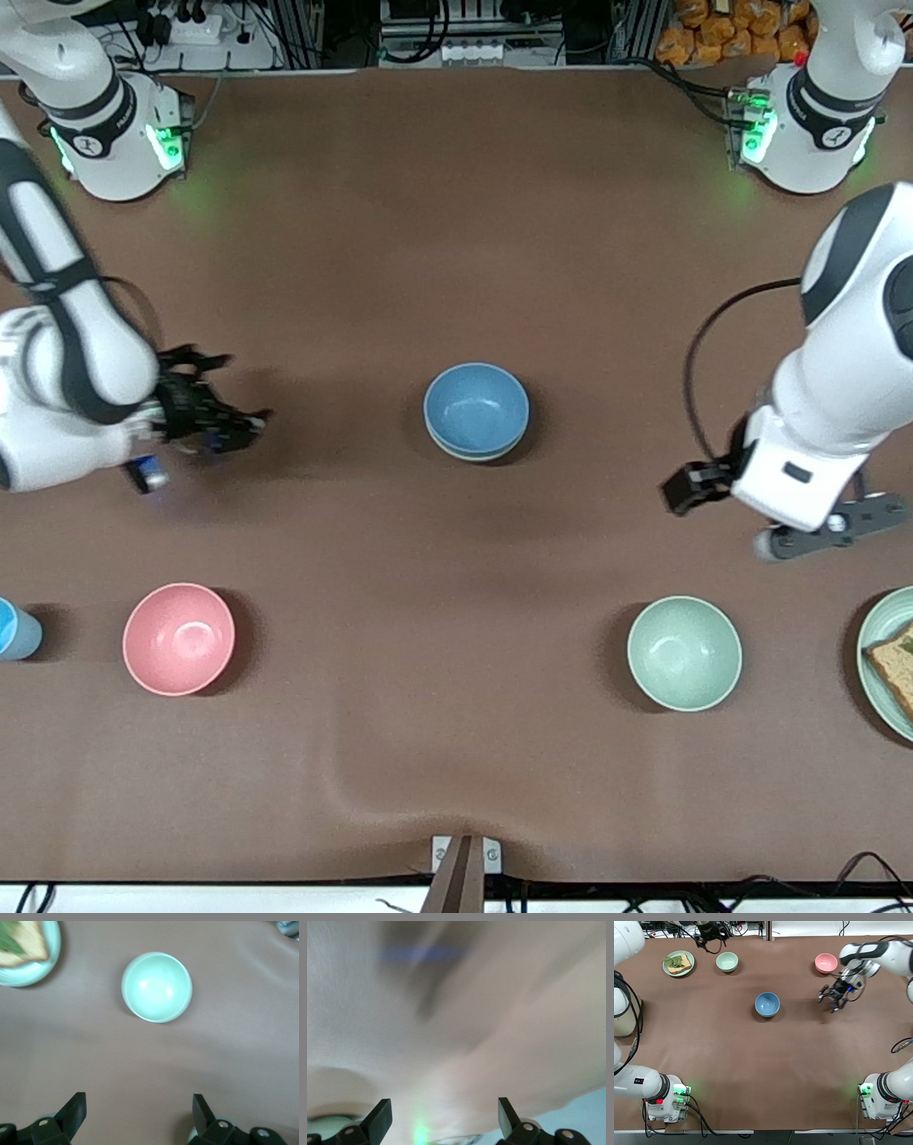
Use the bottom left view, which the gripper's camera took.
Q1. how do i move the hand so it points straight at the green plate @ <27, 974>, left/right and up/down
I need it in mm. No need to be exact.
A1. left by 255 mm; up by 173 mm

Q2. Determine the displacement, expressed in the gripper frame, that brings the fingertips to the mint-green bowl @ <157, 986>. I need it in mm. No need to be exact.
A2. right by 24 mm; up by 147 mm; forward by 252 mm

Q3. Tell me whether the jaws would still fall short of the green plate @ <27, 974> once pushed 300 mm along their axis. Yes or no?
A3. no

